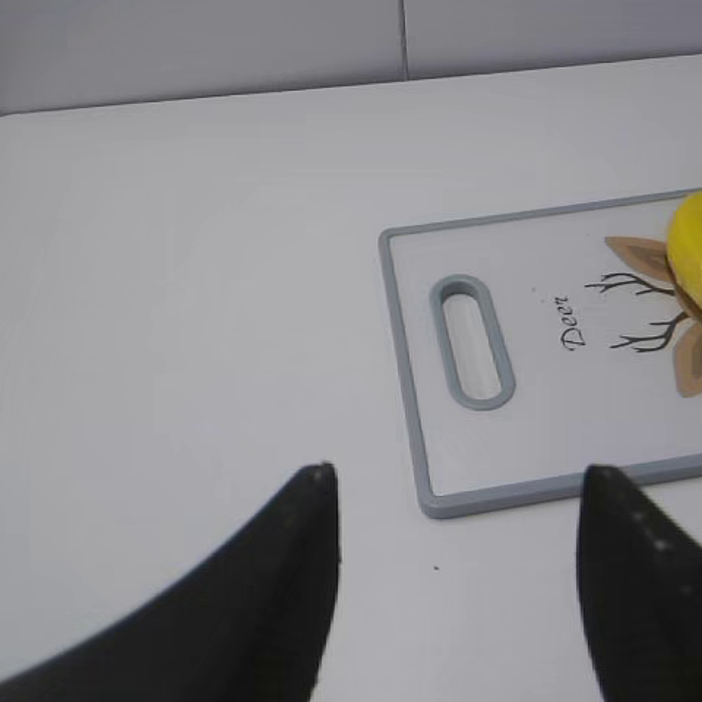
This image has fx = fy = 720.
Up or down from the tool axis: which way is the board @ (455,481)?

down

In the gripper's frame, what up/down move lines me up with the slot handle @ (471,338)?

down by 9.5 cm

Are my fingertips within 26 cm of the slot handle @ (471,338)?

no

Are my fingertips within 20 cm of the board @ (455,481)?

no

